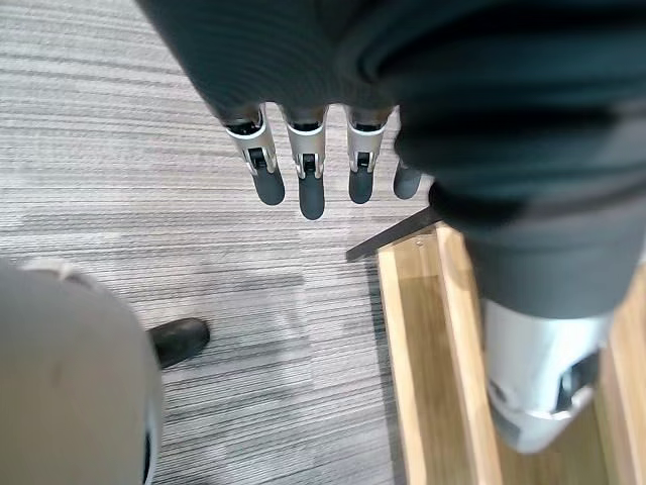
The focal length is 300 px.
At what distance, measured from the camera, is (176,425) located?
18.54 inches

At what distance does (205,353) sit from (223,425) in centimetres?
12.0

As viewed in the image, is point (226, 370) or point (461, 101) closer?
point (461, 101)

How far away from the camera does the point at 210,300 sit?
0.515 m

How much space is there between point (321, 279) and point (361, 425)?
282mm

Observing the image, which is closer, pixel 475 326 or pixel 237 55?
pixel 237 55

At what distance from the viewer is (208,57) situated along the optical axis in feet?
0.227

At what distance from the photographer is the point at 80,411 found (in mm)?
139

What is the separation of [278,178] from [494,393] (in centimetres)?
13.1

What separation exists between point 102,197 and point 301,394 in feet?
1.530

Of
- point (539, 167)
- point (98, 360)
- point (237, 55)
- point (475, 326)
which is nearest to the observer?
point (539, 167)

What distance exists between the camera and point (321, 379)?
55.4cm

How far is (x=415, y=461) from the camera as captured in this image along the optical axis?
496 mm

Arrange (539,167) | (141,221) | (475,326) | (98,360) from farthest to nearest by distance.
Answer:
(141,221), (475,326), (98,360), (539,167)

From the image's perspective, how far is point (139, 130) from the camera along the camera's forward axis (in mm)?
523

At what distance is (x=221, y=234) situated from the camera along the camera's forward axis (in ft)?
1.766

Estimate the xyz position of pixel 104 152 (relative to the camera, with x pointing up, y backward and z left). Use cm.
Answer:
(16.5, -50.0, 37.3)

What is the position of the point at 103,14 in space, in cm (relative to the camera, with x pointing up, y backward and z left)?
(42.1, -53.0, 40.3)

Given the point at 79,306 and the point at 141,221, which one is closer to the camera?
the point at 79,306

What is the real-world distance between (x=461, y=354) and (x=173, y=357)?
15.91 inches

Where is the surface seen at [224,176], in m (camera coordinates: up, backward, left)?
(0.139, -0.557, 0.195)

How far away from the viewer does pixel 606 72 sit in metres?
0.041

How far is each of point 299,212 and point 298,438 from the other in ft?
1.327
